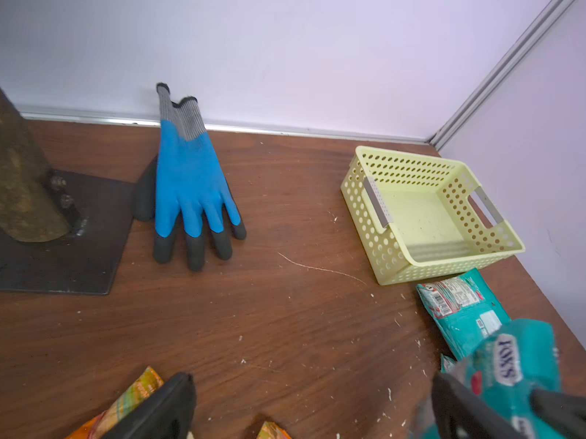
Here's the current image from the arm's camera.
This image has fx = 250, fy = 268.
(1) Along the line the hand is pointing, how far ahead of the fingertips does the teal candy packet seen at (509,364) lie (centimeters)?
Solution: 4.8 centimeters.
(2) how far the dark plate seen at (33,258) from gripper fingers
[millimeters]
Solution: 311 millimeters.
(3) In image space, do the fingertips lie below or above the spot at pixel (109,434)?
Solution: Above.
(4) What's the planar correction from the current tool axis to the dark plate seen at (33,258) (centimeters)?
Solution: Left by 27.2 centimeters, down by 3.7 centimeters.
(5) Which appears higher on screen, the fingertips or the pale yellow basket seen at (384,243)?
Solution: The pale yellow basket seen at (384,243).
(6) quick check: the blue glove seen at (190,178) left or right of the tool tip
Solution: Left.
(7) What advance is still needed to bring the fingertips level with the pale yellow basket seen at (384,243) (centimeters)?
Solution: 25.4 centimeters.
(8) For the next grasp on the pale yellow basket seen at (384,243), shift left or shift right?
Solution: Right.
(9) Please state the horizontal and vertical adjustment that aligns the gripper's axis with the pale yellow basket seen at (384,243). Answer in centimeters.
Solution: Right by 10.9 centimeters, down by 8.0 centimeters.
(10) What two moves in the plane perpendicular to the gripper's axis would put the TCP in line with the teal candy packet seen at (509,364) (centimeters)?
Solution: Right by 13.3 centimeters, down by 5.5 centimeters.
